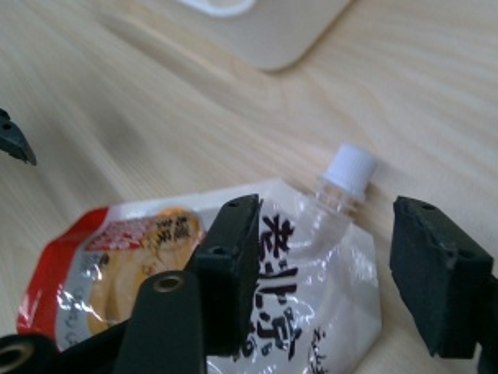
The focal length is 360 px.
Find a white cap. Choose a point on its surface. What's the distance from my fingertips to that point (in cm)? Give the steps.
Where the fingertips would meet: pixel (319, 217), depth ≈ 11.2 cm
White cap: pixel (353, 166), depth ≈ 14.1 cm
Ahead = object depth − fingertip depth = 14.1 − 11.2 = 2.9 cm
Right of the fingertips ≈ 1.6 cm
Down from the fingertips ≈ -1.8 cm
Straight-line distance = √(ahead² + right² + down²) = √(2.9² + 1.6² + (-1.8)²) = 3.8 cm
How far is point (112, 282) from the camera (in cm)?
15.8
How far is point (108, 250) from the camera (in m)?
0.166
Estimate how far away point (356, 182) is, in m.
0.141
